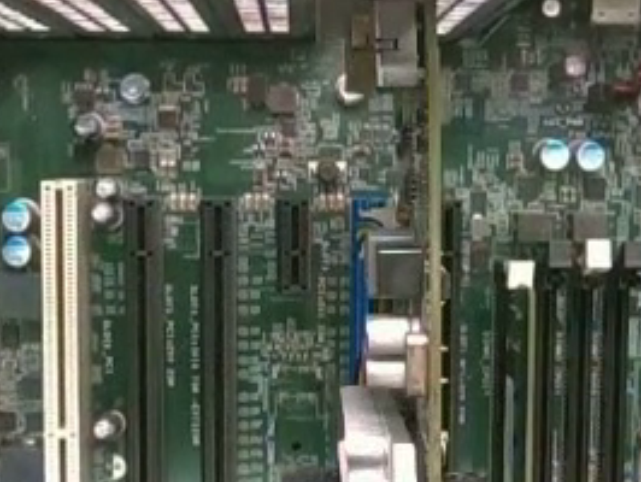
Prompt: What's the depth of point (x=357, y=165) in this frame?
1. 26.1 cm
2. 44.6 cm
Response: 1

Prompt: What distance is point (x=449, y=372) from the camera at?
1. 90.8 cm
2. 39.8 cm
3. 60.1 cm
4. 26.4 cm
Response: 4

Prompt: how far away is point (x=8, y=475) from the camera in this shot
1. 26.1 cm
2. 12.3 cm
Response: 1

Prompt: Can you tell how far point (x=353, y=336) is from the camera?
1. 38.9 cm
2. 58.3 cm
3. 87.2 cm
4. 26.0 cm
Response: 4

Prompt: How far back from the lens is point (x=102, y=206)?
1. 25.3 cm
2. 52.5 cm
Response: 1

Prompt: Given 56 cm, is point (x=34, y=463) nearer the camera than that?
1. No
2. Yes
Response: 2

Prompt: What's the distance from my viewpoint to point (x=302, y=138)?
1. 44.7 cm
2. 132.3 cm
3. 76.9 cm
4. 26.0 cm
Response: 4

